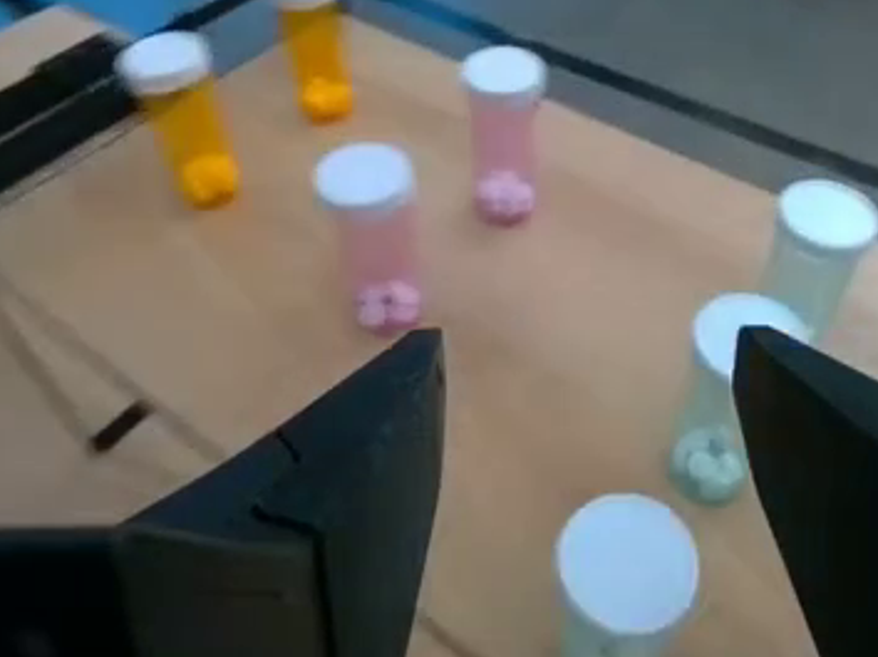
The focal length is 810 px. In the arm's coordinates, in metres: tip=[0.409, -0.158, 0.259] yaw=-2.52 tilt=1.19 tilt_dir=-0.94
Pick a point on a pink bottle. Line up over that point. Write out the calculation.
Pink bottle: pixel (365, 179)
Where the gripper would land: (594, 548)
Gap right in the picture ≈ -0.056 m
Gap up in the picture ≈ 0.103 m
Picture right, in the arm's axes = (cos(yaw), sin(yaw)) = (cos(-2.52), sin(-2.52)) = (-0.813, -0.582)
Picture up, in the arm's axes = (-sin(yaw), cos(yaw)) = (0.582, -0.813)
Move = gap right · picture right + gap up · picture up = -0.056 · (-0.813, -0.582) + 0.103 · (0.582, -0.813) = (0.105, -0.051) m
Target = tip + move = (0.409, -0.158) + (0.105, -0.051) = (0.514, -0.209) m
Length of the move = √(0.105² + (-0.051)²) = 0.117 m
Already lined up (within 0.02 m)? 0.117 ≥ 0.02, so no
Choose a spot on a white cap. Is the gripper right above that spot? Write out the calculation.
White cap: pixel (623, 546)
Where the gripper would land: (594, 548)
Gap right in the picture ≈ 0.006 m
Gap up in the picture ≈ 0.001 m
Picture right, in the arm's axes = (cos(yaw), sin(yaw)) = (cos(-2.52), sin(-2.52)) = (-0.813, -0.582)
Picture up, in the arm's axes = (-sin(yaw), cos(yaw)) = (0.582, -0.813)
Move = gap right · picture right + gap up · picture up = 0.006 · (-0.813, -0.582) + 0.001 · (0.582, -0.813) = (-0.004, -0.004) m
Target = tip + move = (0.409, -0.158) + (-0.004, -0.004) = (0.405, -0.162) m
Length of the move = √((-0.004)² + (-0.004)²) = 0.006 m
Lined up (within 0.02 m)? 0.006 < 0.02, so yes
